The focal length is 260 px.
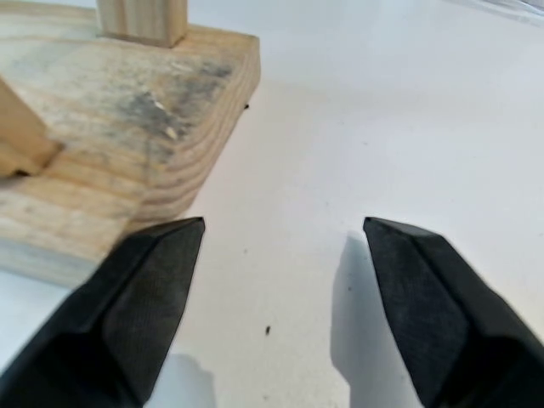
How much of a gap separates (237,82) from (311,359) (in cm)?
13.6

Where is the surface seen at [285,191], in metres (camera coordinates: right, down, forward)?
(0.005, -0.012, 0.120)

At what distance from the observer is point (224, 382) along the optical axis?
7.8 centimetres

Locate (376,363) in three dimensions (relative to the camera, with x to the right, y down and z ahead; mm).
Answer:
(33, 47, 83)

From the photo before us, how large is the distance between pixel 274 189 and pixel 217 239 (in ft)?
0.117

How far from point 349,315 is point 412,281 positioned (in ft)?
0.102

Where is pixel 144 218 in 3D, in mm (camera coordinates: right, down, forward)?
(-45, 1, 88)

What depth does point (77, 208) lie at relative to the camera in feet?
0.267

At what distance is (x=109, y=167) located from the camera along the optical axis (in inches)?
3.60

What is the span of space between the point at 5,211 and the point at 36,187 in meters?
0.011

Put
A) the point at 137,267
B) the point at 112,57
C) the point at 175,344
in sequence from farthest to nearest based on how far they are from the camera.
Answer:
the point at 112,57 > the point at 175,344 > the point at 137,267

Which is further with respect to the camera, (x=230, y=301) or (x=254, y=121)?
(x=254, y=121)

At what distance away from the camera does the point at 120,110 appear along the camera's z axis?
0.361 feet

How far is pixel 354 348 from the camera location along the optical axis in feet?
0.281

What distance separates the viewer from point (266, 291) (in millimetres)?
94

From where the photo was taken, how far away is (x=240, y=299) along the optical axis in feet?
0.302

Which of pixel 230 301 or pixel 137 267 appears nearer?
pixel 137 267

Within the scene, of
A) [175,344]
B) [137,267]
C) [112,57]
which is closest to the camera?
[137,267]

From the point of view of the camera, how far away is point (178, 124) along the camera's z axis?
0.354 feet

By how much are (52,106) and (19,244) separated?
6.6cm

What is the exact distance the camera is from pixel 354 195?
122 mm

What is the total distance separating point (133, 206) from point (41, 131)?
1.85 inches

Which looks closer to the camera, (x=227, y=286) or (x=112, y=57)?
(x=227, y=286)
